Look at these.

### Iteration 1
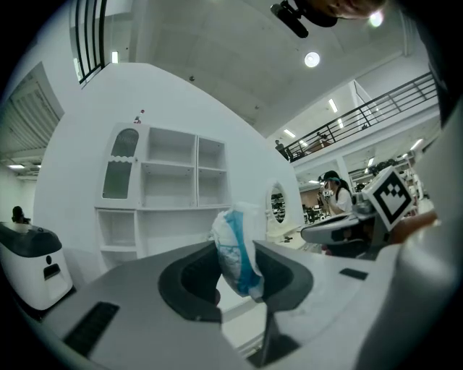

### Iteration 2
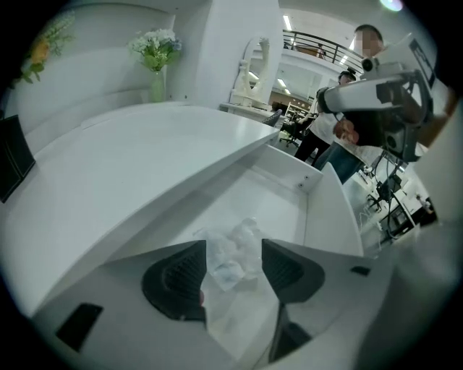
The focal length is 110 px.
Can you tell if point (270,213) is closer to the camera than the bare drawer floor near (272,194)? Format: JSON {"result": true}
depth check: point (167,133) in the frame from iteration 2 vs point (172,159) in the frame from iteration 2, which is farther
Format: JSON {"result": "point (167,133) in the frame from iteration 2"}
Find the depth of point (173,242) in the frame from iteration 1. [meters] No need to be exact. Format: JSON {"result_m": 0.8}
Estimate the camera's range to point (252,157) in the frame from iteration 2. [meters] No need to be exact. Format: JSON {"result_m": 0.3}
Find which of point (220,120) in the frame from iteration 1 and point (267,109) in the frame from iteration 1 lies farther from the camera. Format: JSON {"result": "point (267,109) in the frame from iteration 1"}
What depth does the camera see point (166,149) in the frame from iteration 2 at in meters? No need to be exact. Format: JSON {"result_m": 0.1}
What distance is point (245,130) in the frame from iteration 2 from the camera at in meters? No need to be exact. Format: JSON {"result_m": 0.2}
